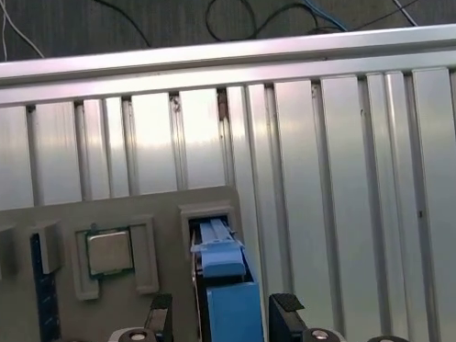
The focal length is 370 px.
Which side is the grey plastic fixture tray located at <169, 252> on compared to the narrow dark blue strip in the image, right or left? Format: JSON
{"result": "right"}
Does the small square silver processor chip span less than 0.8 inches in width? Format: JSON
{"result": false}
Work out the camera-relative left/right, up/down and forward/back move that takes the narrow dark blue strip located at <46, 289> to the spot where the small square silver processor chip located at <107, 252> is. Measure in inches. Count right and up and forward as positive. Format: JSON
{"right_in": 2, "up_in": 1, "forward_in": 0}
